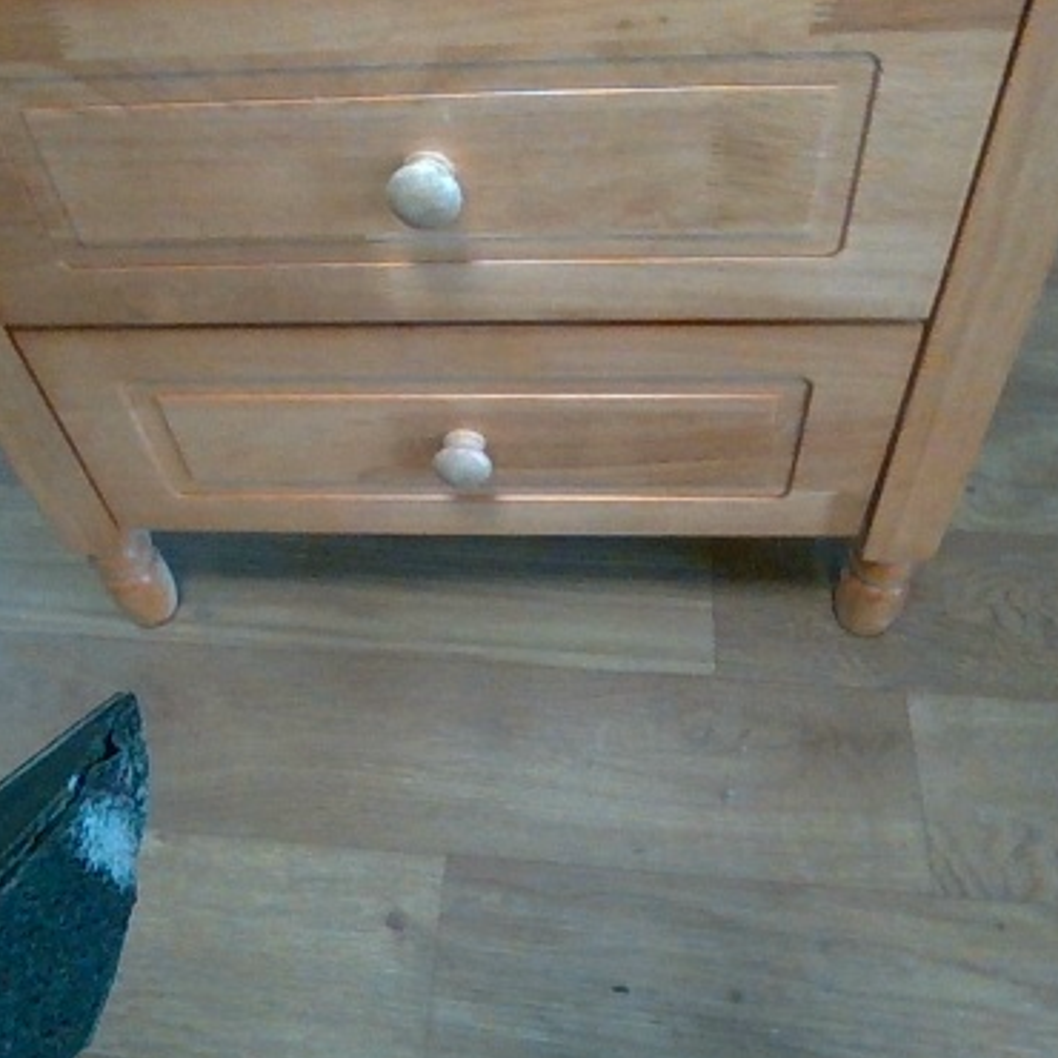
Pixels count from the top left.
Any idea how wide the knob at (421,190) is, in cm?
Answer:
2.5 centimetres.
